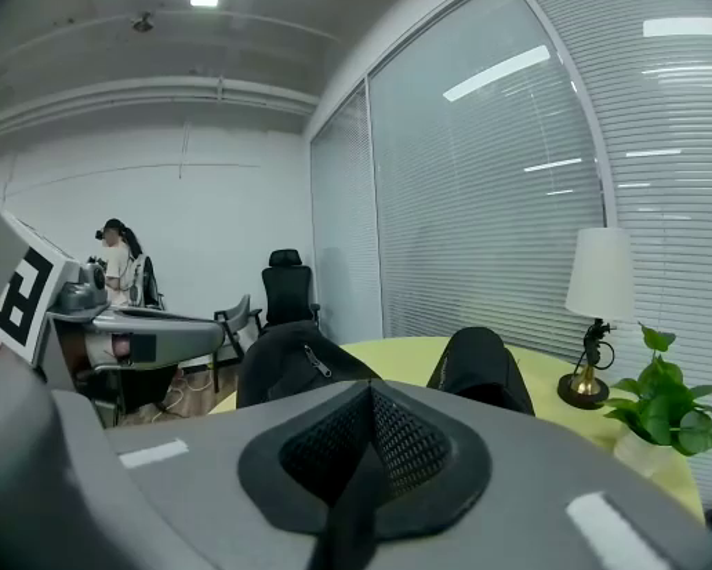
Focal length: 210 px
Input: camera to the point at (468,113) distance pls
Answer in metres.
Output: 0.640 metres.
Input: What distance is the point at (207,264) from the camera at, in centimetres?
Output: 191.4 centimetres.
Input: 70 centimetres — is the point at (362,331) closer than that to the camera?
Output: No.
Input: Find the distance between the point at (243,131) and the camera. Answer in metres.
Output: 1.892 metres.
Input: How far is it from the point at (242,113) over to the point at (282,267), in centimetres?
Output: 190.8 centimetres.
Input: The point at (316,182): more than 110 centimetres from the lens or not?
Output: Yes.
